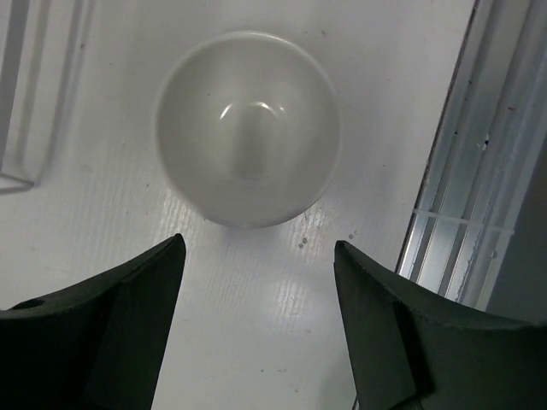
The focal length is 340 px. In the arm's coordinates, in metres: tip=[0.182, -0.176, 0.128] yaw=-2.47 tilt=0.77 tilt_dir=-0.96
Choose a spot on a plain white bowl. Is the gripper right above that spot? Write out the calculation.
Plain white bowl: at (248, 128)
Spot straight below the gripper: (257, 224)
Gap right in the picture ≈ -0.008 m
Gap up in the picture ≈ 0.067 m
Picture right, in the arm's axes = (cos(yaw), sin(yaw)) = (cos(-2.47), sin(-2.47)) = (-0.783, -0.622)
Picture up, in the arm's axes = (-sin(yaw), cos(yaw)) = (0.622, -0.783)
Move = gap right * picture right + gap up * picture up = -0.008 * (-0.783, -0.622) + 0.067 * (0.622, -0.783) = (0.048, -0.047) m
Goal = tip + move = (0.182, -0.176) + (0.048, -0.047) = (0.230, -0.223) m
Length of the move = sqrt(0.048^2 + (-0.047)^2) = 0.067 m
Lined up (within 0.02 m)? 0.067 >= 0.02, so no
